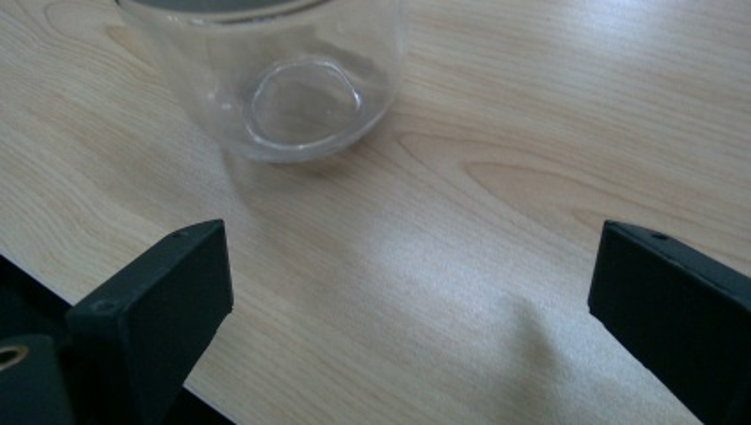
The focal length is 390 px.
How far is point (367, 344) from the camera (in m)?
0.117
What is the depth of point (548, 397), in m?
0.109
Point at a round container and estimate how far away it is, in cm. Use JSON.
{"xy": [280, 66], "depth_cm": 16.5}
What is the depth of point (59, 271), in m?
0.130
